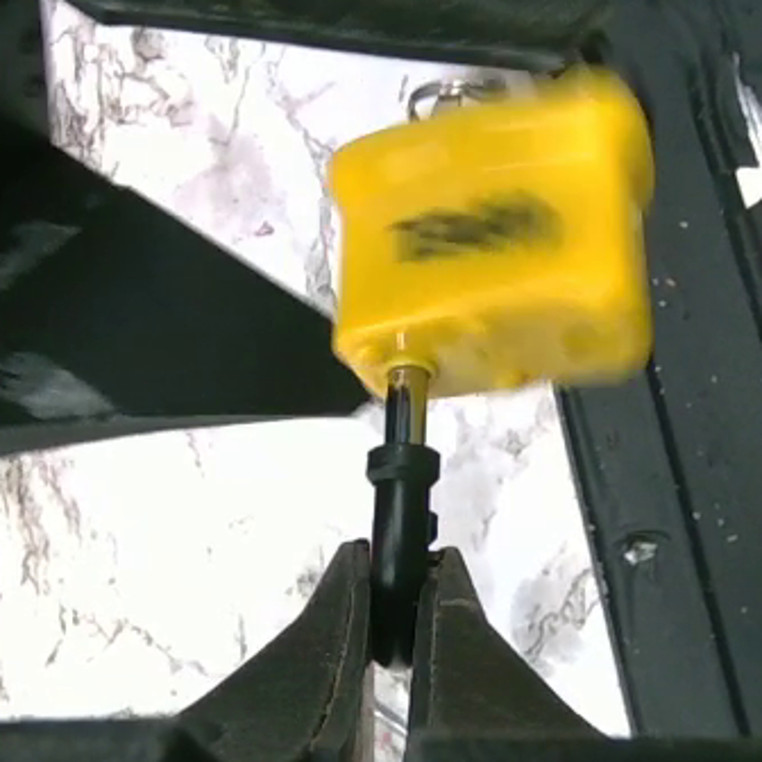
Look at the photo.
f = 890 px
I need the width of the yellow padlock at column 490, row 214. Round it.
around 4 cm

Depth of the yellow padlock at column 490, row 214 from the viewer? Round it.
around 12 cm

